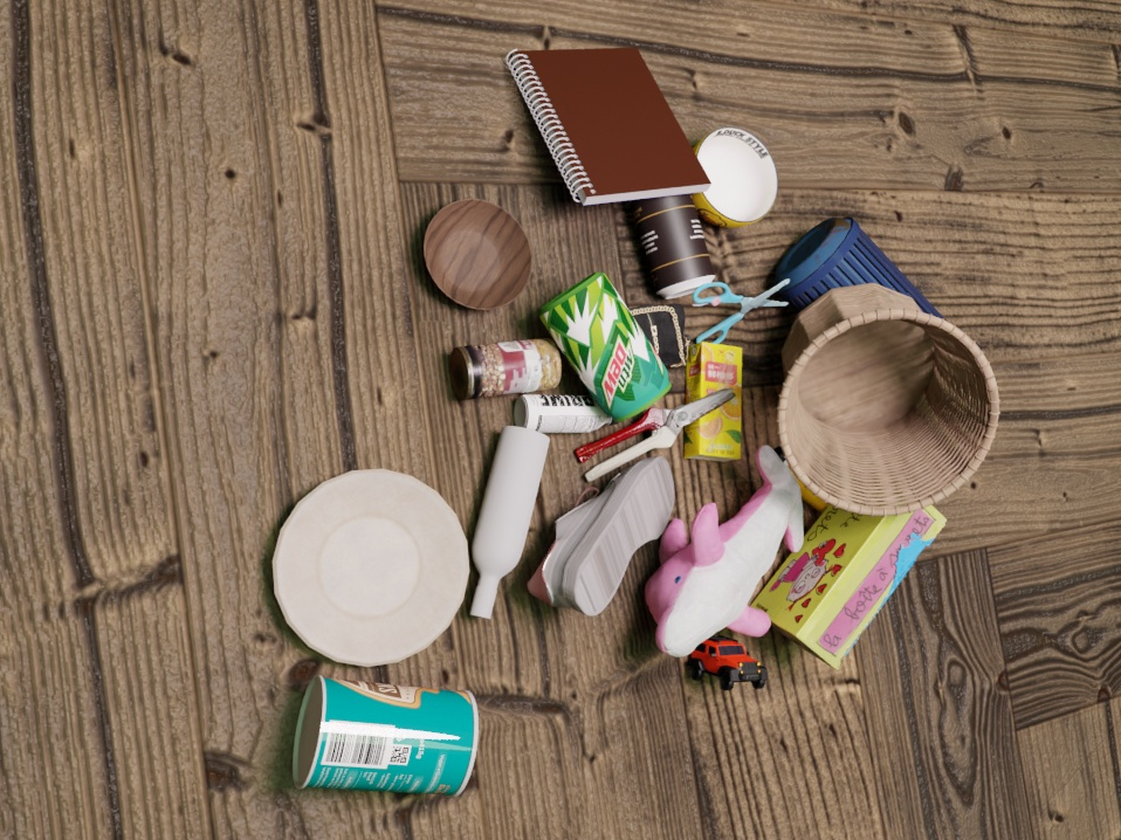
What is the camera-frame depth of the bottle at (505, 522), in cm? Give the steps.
Opposite edges: (527, 428), (480, 618)
Actual size across the line of sight: about 20.2 cm
Apparent size = sqrt((527 - 480)^2 + (618 - 428)^2) = 196 px
Focal length: about 1070 px
Depth = focal length * actual size / apparent size = 1070 * 20.2 / 196 = 110.3 cm
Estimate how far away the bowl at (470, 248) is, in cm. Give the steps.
Opposite edges: (476, 199), (476, 310)
Actual size across the line of sight: about 11.8 cm
Apparent size = 310 - 199 = 111 px
Depth = focal length * actual size / apparent size = 1070 * 11.8 / 111 = 113.7 cm
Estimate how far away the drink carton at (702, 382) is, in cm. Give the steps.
Opposite edges: (711, 342), (711, 460)
Actual size across the line of sight: about 13.9 cm
Apparent size = 460 - 342 = 118 px
Depth = focal length * actual size / apparent size = 1070 * 13.9 / 118 = 126.0 cm
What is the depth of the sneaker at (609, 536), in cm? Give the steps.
Opposite edges: (662, 456), (551, 606)
Actual size across the line of sight: about 19.8 cm
Apparent size = sqrt((662 - 551)^2 + (606 - 456)^2) = 187 px
Depth = focal length * actual size / apparent size = 1070 * 19.8 / 187 = 113.3 cm
